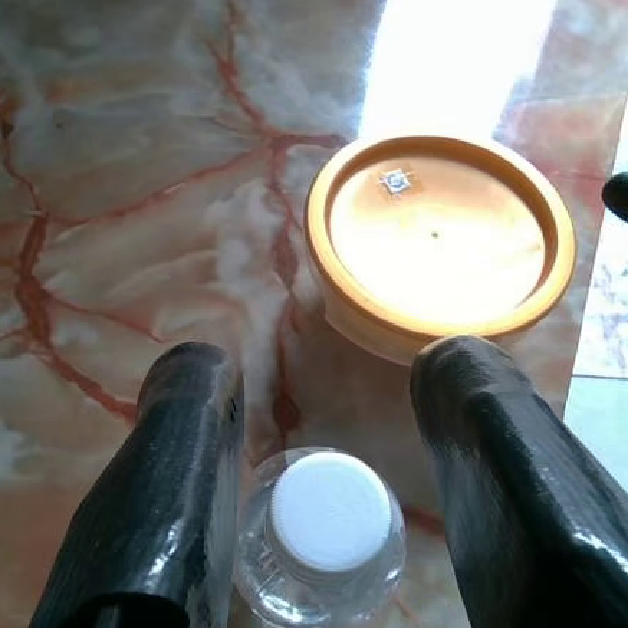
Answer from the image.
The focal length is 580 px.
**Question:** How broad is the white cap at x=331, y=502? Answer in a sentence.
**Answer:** The estimated width of the white cap at x=331, y=502 is 2.7 cm.

